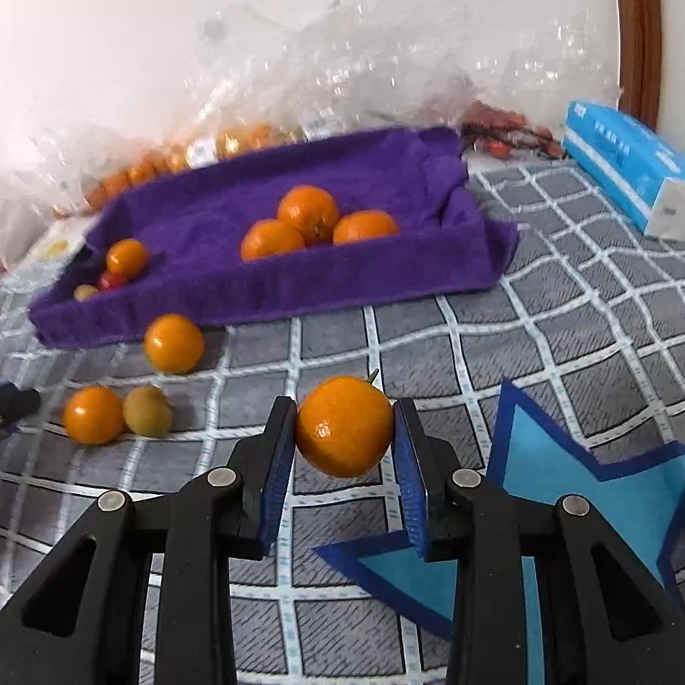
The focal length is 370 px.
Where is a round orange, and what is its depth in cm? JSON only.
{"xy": [345, 421], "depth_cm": 10.4}
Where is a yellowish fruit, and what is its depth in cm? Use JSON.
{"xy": [145, 405], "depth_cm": 16.1}
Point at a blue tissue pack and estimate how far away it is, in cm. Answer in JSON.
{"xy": [628, 181], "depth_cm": 21.3}
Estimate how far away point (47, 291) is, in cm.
21.8
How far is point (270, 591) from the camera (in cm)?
10.7
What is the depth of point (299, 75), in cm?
38.4
